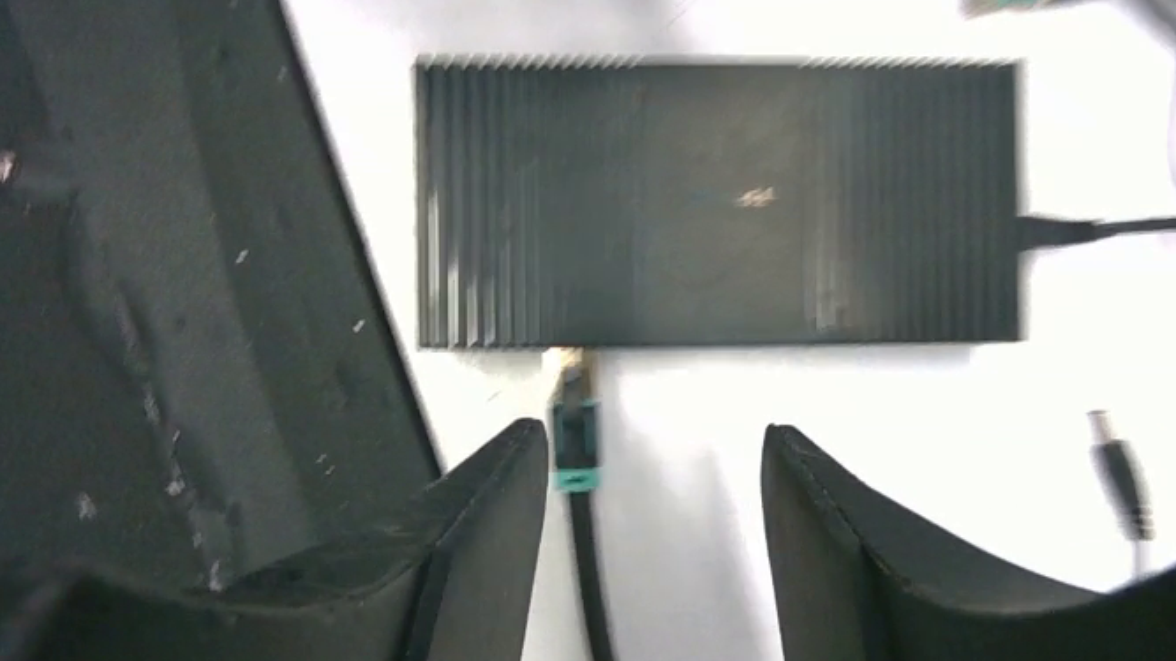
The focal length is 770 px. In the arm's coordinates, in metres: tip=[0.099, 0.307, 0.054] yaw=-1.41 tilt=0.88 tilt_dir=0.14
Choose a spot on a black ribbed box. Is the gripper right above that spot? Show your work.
Black ribbed box: at (670, 203)
Going straight down, the gripper lands at: (651, 416)
Error right in the picture ≈ 0.005 m
Error up in the picture ≈ 0.050 m
Picture right, in the arm's axes = (cos(yaw), sin(yaw)) = (cos(-1.41), sin(-1.41)) = (0.160, -0.987)
Picture up, in the arm's axes = (-sin(yaw), cos(yaw)) = (0.987, 0.160)
Move = error right * picture right + error up * picture up = 0.005 * (0.160, -0.987) + 0.050 * (0.987, 0.160) = (0.050, 0.003) m
Target = tip + move = (0.099, 0.307) + (0.050, 0.003) = (0.149, 0.310) m
Length of the move = sqrt(0.050^2 + 0.003^2) = 0.050 m
Lined up (within 0.02 m)? 0.050 >= 0.02, so no
